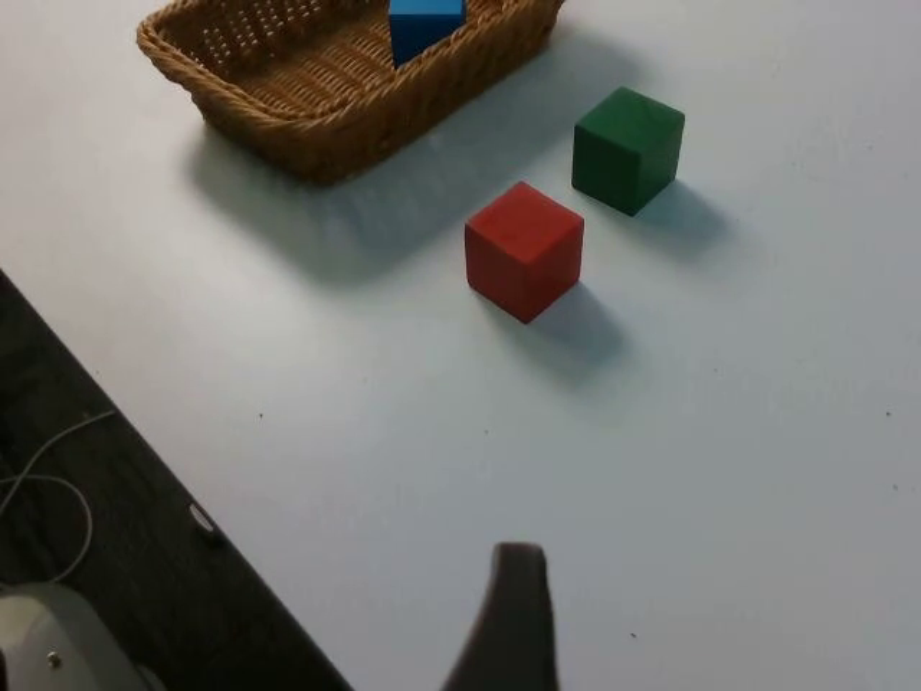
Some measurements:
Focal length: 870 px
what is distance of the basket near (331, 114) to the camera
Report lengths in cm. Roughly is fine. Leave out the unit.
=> 53
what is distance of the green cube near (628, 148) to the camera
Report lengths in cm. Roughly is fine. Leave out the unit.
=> 53
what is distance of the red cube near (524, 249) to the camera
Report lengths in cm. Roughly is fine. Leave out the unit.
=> 48
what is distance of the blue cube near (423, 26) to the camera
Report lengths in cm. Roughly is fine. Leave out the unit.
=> 61
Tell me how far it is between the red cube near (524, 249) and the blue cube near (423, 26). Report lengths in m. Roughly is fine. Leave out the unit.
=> 0.22
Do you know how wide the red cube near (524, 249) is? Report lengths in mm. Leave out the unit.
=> 75
